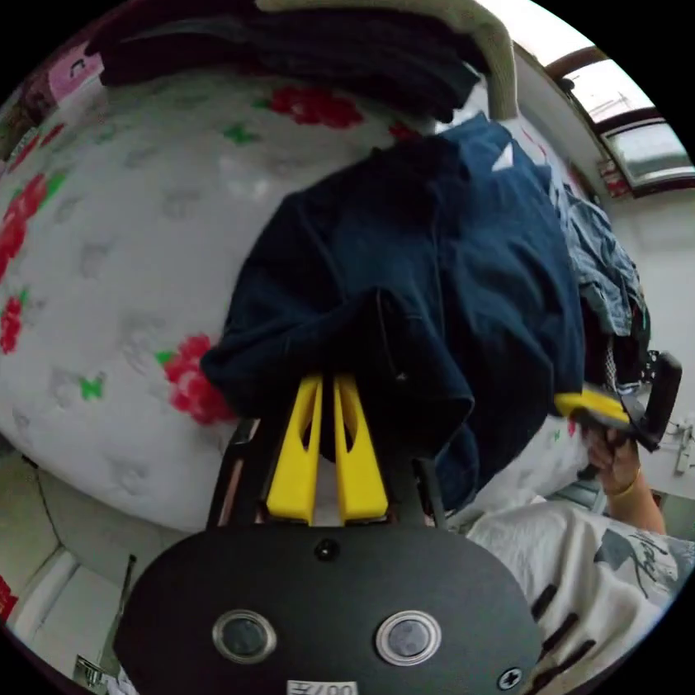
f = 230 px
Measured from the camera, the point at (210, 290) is 14.8 cm away.
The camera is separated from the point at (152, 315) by 13.2 cm.
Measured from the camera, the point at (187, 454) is 12.8 cm away.
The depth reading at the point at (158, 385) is 12.9 cm.
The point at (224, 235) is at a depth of 15.4 cm.
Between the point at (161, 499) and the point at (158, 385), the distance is 8.9 cm.
